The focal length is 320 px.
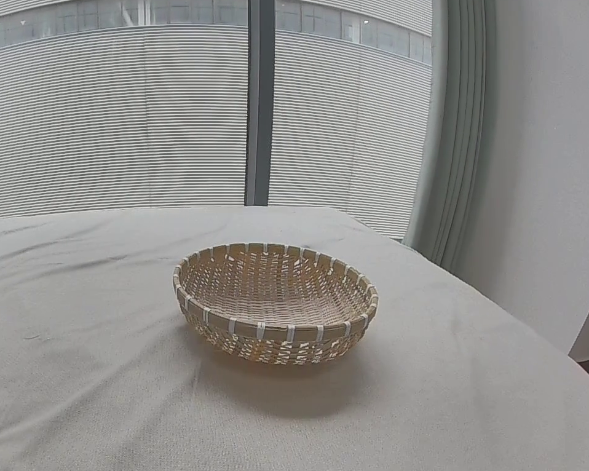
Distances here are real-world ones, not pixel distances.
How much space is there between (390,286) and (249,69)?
117.7 centimetres

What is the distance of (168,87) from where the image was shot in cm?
134.2

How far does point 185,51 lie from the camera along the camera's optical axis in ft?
4.378

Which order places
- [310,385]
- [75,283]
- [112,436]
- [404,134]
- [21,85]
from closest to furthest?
[112,436] → [310,385] → [75,283] → [21,85] → [404,134]

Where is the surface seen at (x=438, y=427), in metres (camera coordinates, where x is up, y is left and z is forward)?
(-0.192, -0.171, 0.311)

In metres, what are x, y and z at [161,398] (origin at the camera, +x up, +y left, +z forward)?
(-0.164, 0.130, 0.275)

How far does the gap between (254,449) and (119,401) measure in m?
0.149

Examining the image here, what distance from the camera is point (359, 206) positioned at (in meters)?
1.686

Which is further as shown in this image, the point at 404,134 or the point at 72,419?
the point at 404,134

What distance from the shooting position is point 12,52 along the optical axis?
1033mm

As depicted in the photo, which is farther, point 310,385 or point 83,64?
point 83,64

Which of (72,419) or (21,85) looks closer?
(72,419)

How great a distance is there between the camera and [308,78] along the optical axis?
4.762ft

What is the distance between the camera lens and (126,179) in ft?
4.443

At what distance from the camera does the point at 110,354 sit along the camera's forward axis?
326 mm

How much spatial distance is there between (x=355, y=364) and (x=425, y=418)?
111 millimetres

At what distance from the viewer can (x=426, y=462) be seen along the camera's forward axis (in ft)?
0.856

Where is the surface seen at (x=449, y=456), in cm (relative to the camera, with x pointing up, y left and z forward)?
(-20.1, -17.3, 27.2)

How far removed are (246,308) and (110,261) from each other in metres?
0.352

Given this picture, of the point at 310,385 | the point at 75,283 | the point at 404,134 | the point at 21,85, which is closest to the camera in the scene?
the point at 310,385

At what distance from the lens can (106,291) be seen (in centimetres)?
49.0

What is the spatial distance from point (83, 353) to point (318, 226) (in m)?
0.922

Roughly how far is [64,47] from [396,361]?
166.2 cm
